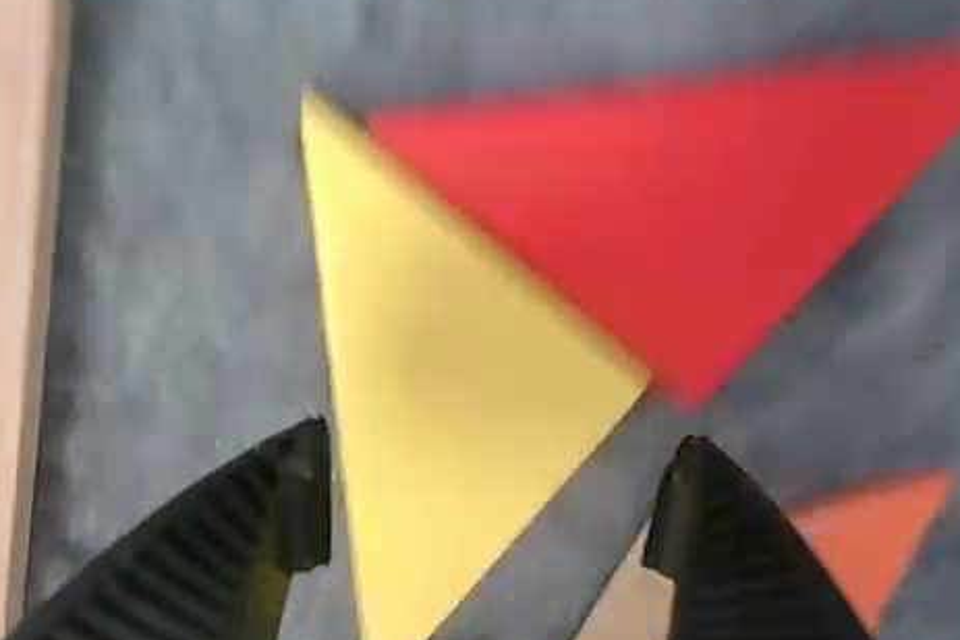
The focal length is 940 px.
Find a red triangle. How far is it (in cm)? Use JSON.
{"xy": [693, 210], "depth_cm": 14.3}
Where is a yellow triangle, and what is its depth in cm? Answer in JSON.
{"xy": [446, 363], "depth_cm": 14.6}
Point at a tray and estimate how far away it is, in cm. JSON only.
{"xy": [7, 326], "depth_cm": 14.6}
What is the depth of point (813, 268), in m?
0.144
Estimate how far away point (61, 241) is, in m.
0.152
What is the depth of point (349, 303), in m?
0.145
